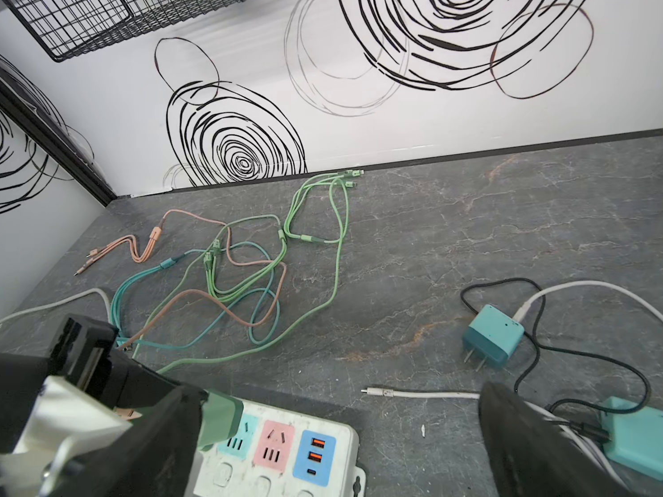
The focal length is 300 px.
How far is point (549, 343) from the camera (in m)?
0.299
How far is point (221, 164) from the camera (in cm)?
68.6
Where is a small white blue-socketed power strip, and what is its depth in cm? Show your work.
Pixel: (290, 455)
Edges: (210, 448), (358, 448)
Apparent size = 358 - 210 = 148 px
Physical size ~ 14.6 cm
Depth = focal length * physical size / apparent size = 300 * 14.6 / 148 = 29.6 cm
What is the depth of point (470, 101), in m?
0.484
